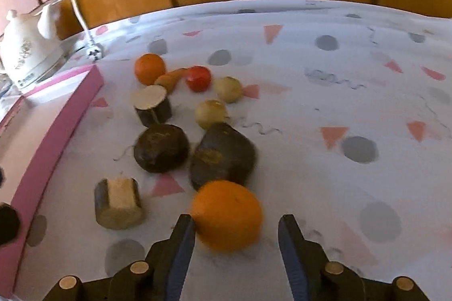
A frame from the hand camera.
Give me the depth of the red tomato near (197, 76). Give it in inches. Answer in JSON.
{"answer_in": 9.6}
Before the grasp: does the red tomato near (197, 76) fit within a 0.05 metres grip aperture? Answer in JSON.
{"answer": true}
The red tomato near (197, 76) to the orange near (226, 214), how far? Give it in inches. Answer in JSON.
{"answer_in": 6.6}
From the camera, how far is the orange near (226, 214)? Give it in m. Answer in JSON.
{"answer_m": 0.122}
